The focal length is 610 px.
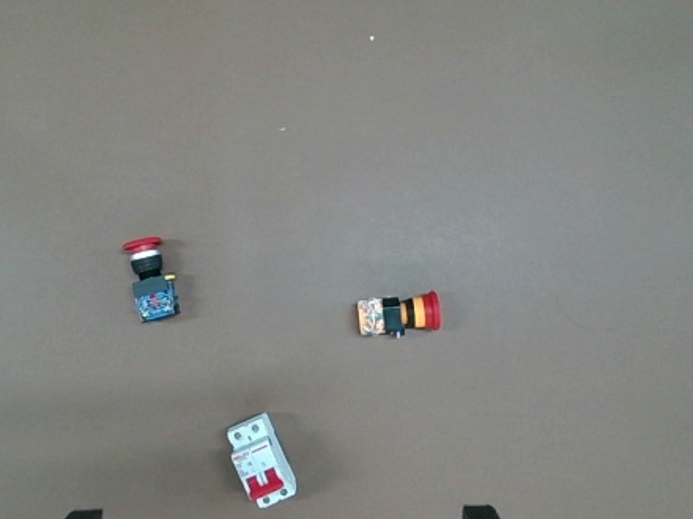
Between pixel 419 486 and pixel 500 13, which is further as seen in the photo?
pixel 500 13

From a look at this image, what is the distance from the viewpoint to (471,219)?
2.007 feet

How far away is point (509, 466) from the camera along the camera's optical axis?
59.3cm

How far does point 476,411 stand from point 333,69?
14.46 inches

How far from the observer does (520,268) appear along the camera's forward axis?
2.000 ft

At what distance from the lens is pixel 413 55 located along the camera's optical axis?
62.3 cm

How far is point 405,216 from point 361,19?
0.202 m

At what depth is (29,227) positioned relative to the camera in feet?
1.950

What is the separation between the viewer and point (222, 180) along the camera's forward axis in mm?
606

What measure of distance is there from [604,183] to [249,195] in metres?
0.352

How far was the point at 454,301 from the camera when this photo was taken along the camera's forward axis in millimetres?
605

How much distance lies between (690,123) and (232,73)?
0.461 m

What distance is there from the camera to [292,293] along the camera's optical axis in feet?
1.967

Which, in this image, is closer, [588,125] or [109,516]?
[109,516]

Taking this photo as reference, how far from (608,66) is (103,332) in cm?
56.9

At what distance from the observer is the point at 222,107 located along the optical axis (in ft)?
2.006

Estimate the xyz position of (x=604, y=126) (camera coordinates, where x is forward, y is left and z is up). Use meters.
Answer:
(0.624, -0.256, 0.132)

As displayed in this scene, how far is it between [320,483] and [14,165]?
0.438m

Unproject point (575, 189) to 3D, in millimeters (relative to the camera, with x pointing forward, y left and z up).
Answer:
(618, -227, 69)

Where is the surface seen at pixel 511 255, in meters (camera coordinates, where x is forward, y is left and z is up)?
(0.610, -0.162, 0.003)
